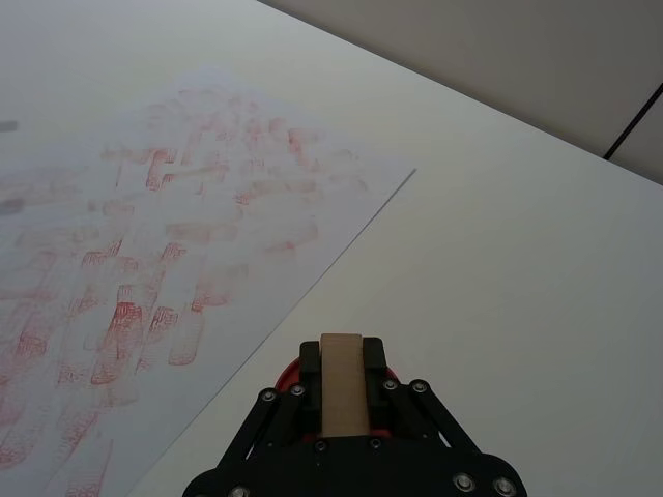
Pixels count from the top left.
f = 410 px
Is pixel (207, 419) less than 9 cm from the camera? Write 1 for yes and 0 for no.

0

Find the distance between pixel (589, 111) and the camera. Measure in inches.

13.5 in

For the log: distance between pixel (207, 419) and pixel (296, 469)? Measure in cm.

9.7 cm

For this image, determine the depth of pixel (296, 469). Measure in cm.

10.2 cm

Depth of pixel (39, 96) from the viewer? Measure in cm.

30.6 cm

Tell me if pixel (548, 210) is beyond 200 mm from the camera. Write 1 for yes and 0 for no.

1

